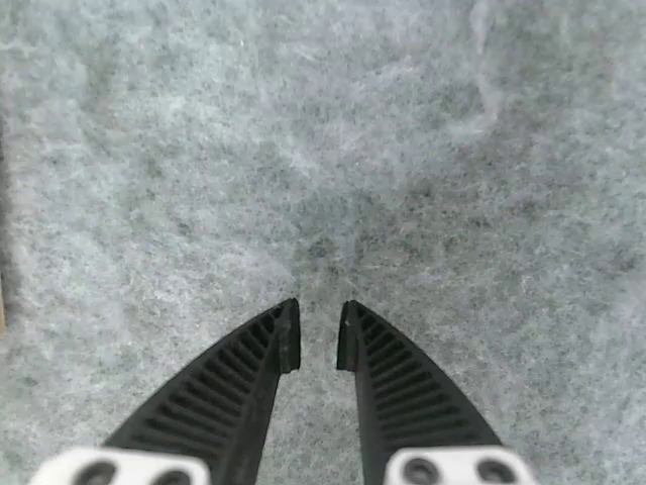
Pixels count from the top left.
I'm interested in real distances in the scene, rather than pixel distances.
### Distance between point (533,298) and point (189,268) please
A string stretched from point (533,298) to point (189,268) would measure 0.104 metres.

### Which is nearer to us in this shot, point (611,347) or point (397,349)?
In the depth comparison of point (611,347) and point (397,349), the closer one is point (397,349).

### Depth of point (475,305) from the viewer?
Seen from the camera, point (475,305) lies at a depth of 0.139 metres.

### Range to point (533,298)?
Point (533,298) appears at a camera distance of 0.139 metres.

